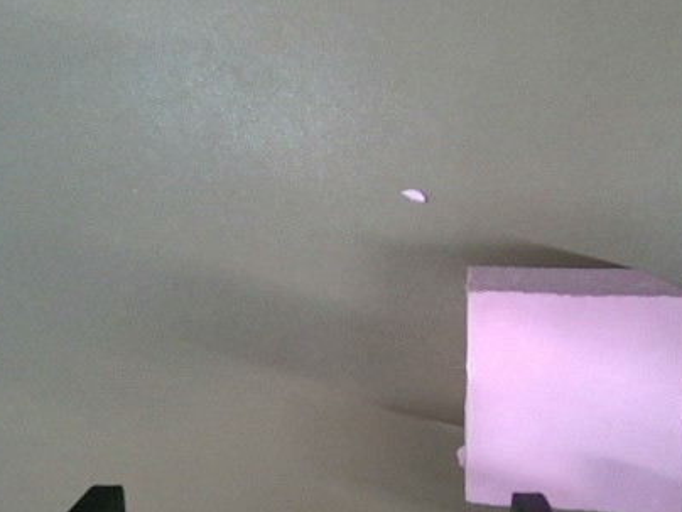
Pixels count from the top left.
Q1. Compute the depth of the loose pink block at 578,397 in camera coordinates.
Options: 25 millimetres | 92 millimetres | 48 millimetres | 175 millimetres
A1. 175 millimetres

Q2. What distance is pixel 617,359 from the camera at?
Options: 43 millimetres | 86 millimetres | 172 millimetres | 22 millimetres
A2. 172 millimetres

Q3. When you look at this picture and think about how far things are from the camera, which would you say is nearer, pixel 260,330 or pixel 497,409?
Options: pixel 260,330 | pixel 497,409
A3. pixel 497,409

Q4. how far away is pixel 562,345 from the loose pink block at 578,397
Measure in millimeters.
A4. 15 millimetres

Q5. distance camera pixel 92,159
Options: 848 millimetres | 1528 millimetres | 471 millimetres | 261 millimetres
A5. 261 millimetres

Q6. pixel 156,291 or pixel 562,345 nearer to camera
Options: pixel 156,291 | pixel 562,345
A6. pixel 562,345

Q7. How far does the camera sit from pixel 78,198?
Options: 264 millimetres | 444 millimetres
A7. 264 millimetres

